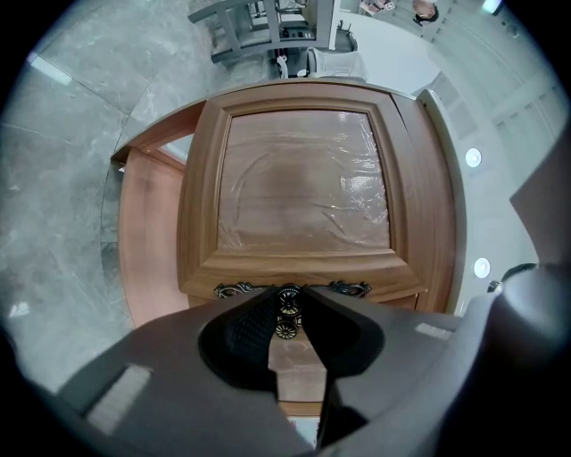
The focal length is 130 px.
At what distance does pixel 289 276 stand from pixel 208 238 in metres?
0.091

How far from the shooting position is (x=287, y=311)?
9.5 centimetres

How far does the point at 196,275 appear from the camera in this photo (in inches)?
4.87

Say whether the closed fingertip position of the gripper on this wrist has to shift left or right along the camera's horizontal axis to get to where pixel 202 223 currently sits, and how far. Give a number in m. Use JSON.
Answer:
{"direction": "left", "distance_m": 0.100}

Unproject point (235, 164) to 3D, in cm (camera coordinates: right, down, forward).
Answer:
(-5.7, -6.7, 13.5)

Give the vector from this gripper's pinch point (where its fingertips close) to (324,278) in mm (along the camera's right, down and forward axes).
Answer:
(25, -5, 5)

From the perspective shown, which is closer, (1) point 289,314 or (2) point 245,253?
(1) point 289,314

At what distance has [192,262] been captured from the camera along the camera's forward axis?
0.126 meters

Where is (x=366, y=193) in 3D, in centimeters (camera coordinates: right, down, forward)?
(7.8, -3.2, 12.2)

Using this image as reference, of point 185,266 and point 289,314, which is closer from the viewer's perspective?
point 289,314

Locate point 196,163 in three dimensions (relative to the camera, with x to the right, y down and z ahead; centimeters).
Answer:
(-11.0, -7.5, 13.6)

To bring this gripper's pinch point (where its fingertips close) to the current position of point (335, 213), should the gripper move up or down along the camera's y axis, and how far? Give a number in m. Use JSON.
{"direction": "up", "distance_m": 0.065}

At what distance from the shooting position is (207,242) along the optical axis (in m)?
0.129

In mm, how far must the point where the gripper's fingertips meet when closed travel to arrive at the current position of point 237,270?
58

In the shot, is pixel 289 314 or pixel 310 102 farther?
pixel 310 102

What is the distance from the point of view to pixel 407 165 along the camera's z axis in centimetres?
11.6

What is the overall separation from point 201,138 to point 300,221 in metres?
0.164

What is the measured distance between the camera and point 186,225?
0.426ft

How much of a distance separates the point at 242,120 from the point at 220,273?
179 millimetres

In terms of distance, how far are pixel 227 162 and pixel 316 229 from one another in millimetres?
121

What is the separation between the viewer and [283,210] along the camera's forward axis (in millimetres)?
126

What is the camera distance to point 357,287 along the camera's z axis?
10.9 cm

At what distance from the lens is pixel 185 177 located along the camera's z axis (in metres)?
0.135

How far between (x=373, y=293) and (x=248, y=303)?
11.4cm
